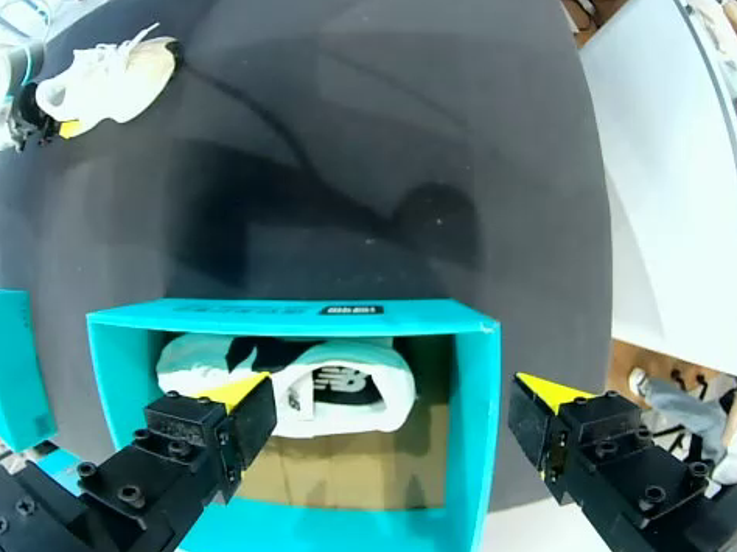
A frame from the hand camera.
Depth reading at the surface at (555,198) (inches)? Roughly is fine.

14 in

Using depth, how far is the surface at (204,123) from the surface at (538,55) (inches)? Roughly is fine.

19 in

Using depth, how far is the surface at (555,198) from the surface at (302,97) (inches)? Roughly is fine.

13 in

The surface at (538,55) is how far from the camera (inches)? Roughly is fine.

14 in

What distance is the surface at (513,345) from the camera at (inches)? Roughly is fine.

14 in

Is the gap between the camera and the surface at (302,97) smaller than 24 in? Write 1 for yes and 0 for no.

1

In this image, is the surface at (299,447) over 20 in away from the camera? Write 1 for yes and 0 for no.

0

